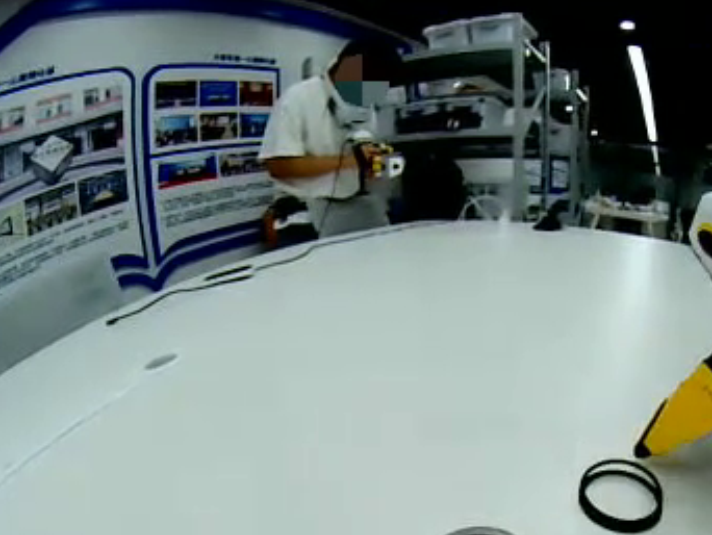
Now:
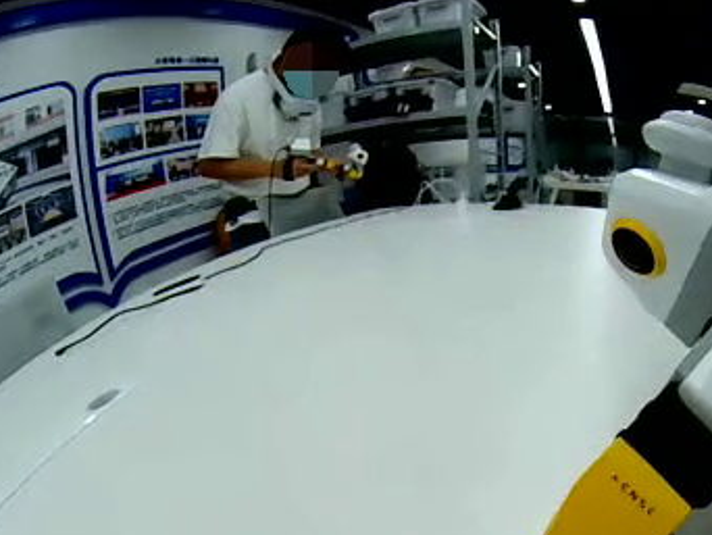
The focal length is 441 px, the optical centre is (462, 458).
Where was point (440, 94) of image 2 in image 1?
[489, 113]
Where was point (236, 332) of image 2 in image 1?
[289, 314]
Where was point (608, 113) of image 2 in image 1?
[653, 142]
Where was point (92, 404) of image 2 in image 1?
[147, 365]
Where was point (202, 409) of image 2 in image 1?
[260, 371]
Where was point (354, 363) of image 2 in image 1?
[400, 345]
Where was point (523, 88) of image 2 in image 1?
[570, 112]
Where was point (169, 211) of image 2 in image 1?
[218, 204]
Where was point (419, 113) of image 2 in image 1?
[468, 130]
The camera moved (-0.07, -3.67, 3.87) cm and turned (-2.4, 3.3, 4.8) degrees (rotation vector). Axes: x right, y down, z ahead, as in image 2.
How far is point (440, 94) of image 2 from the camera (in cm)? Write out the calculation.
Match in image 1: (489, 113)
Lens distortion: too large to triangulate
Depth by eye ≈ 179.7 cm
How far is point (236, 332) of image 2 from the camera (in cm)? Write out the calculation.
Match in image 1: (289, 314)
Lens distortion: too large to triangulate
Depth by eye ≈ 44.8 cm
